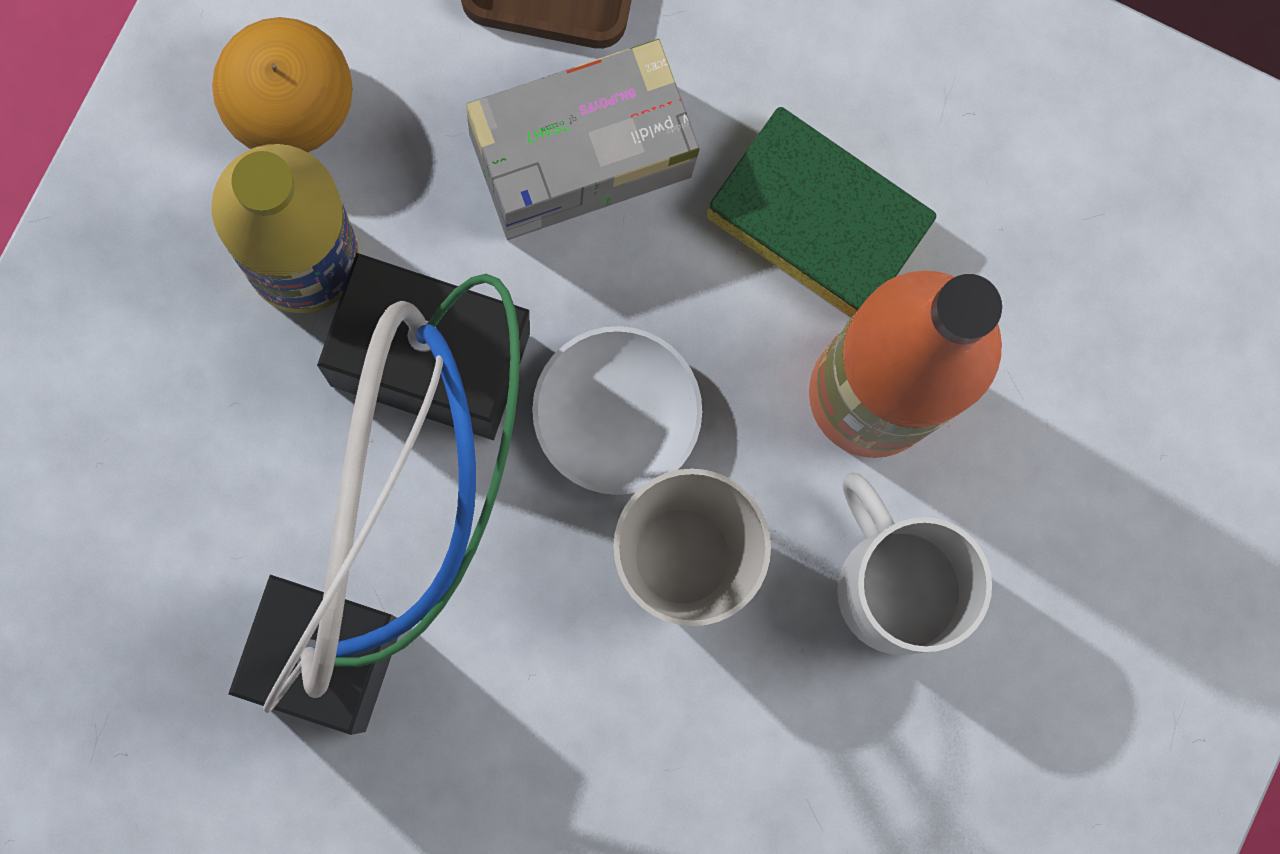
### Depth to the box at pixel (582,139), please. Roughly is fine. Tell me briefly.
Roughly 1.3 m.

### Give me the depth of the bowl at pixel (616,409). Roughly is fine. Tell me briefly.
1.3 m or so.

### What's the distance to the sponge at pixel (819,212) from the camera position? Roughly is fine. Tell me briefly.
I'd say 1.3 m.

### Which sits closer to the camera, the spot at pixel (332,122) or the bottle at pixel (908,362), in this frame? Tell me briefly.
The closer one is the bottle at pixel (908,362).

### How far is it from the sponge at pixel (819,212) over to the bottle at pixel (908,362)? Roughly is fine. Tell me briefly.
The distance is about 0.2 m.

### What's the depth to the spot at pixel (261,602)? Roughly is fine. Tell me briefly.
The spot at pixel (261,602) sits about 1.2 m away.

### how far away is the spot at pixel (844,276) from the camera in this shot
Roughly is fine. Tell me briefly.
Estimated at 1.3 m.

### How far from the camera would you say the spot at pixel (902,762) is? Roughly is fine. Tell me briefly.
About 1.3 m.

